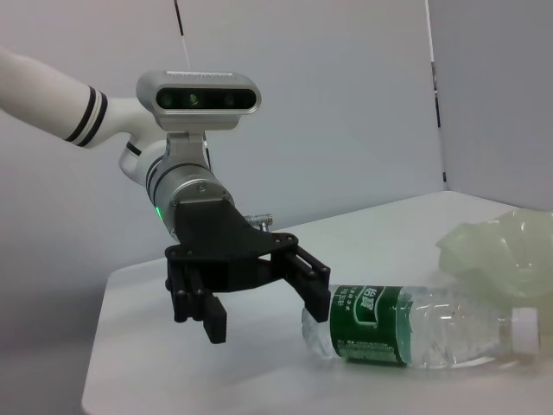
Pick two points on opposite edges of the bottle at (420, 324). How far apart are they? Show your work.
True span ≈ 6.1 cm
Endpoints: (419, 366), (421, 287)
Apparent span = √((421 − 419)² + (366 − 287)²) = 79 px
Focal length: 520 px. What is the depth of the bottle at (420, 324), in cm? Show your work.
Distance = focal length × true span ÷ apparent span = 520 × 6.1 ÷ 79 = 40.2 cm
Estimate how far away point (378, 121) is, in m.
0.904
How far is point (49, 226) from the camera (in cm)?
82.4
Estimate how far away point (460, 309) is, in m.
0.399
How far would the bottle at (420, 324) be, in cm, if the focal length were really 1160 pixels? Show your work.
Distance = focal length × true span ÷ apparent span = 1160 × 6.1 ÷ 79 = 89.6 cm
